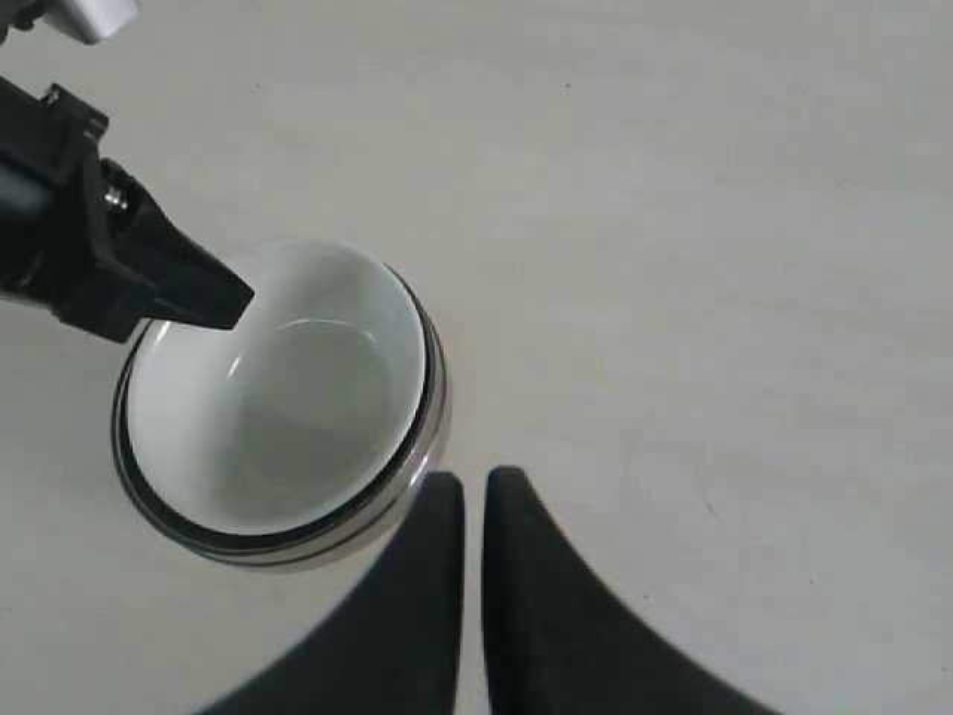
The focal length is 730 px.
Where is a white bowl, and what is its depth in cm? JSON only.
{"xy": [262, 423], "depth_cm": 36.4}
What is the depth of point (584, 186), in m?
0.429
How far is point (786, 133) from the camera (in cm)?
42.4
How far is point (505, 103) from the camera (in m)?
0.470
